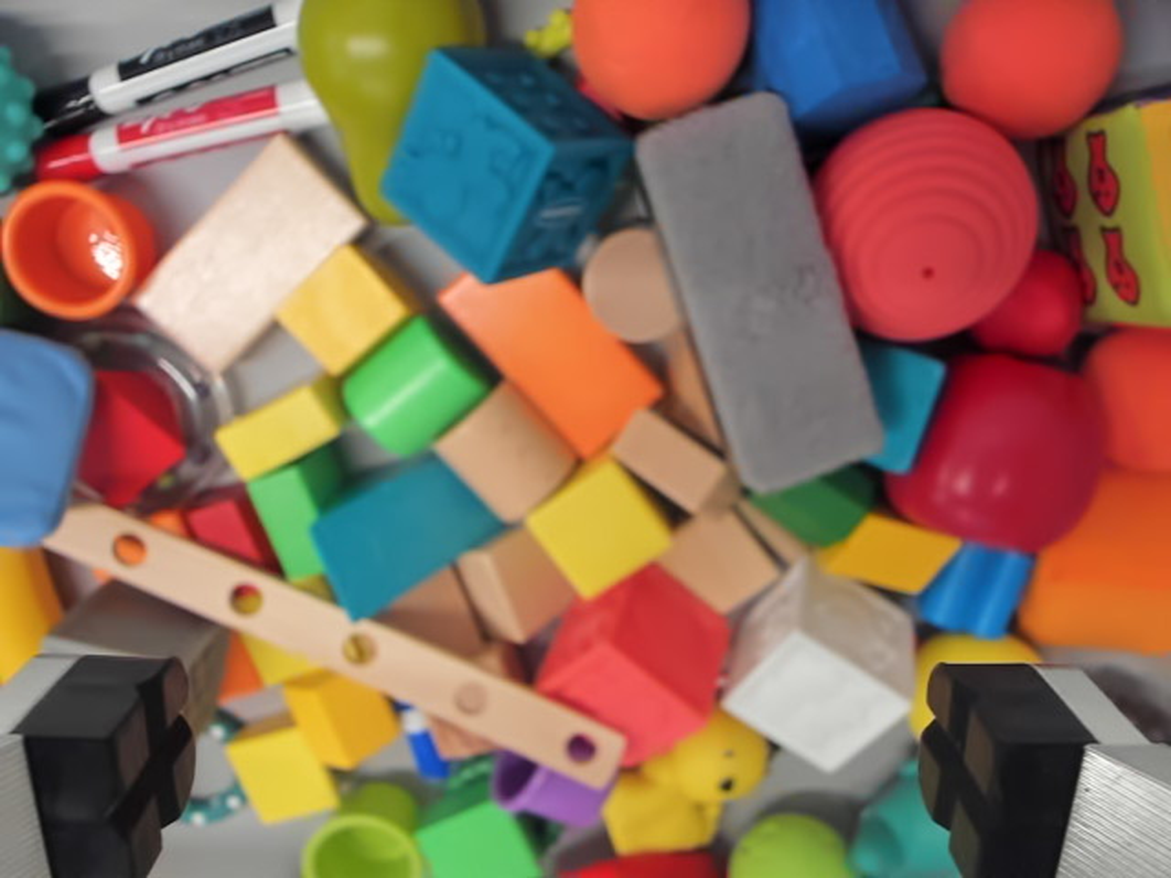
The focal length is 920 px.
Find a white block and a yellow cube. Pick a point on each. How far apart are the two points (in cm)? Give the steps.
White block: at (824, 653), depth ≈ 36.5 cm
Yellow cube: at (599, 529), depth ≈ 37.5 cm
Offset in the image plane ≈ 10.1 cm
Depth offset = 37.5 - 36.5 = 1.0 cm
Total distance = √(offset in the image plane² + depth offset²) = √(10.1² + 1.0²) = 10.1 cm
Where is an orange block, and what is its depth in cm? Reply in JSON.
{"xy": [535, 328], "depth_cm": 37.3}
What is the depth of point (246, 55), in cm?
35.3
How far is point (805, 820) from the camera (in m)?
0.442
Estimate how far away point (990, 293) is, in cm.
32.3
